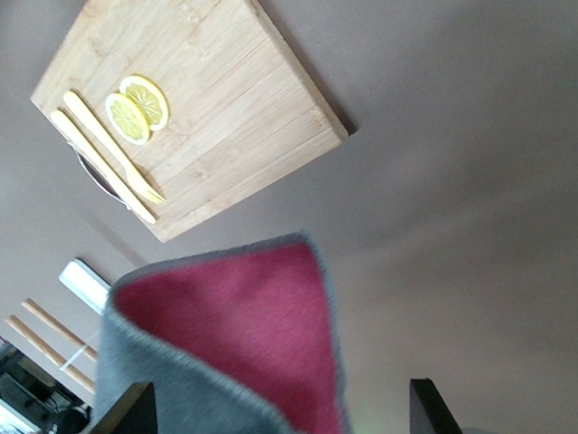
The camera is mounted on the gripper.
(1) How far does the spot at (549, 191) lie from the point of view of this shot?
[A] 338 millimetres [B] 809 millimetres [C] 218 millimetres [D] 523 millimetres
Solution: [A]
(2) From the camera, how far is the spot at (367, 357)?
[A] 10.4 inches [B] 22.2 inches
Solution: [B]
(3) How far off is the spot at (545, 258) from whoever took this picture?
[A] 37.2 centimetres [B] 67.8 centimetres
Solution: [A]
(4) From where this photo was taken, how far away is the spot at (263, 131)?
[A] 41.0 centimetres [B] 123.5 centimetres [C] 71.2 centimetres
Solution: [A]
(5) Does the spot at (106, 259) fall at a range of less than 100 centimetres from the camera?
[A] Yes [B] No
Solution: [A]
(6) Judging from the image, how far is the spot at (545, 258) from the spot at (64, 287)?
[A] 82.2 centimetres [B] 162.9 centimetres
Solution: [A]
